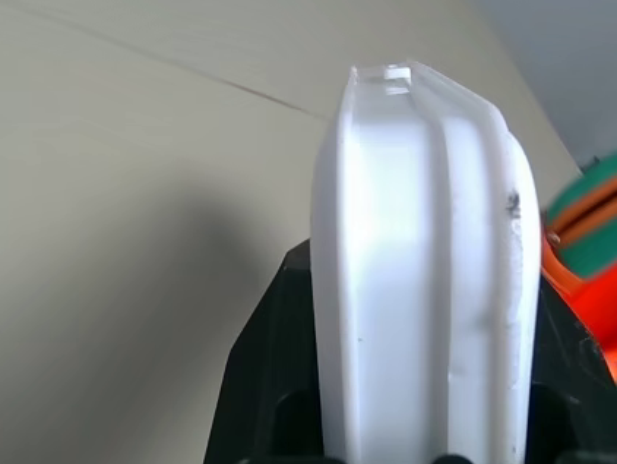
What's the distance to the spot at [497, 311] from the camera position?
a) 3.3cm
b) 7.1cm
=> b) 7.1cm
Depth of the spot at [585, 306] from the viewer?
a) 7.3cm
b) 15.9cm
c) 34.9cm
=> c) 34.9cm
Say the depth of the spot at [394, 324].
a) 7.4cm
b) 3.4cm
c) 5.0cm
d) 11.0cm
=> a) 7.4cm
For this image, determine the depth of the spot at [338, 316].
a) 7.5cm
b) 49.8cm
c) 26.5cm
d) 14.1cm
=> a) 7.5cm
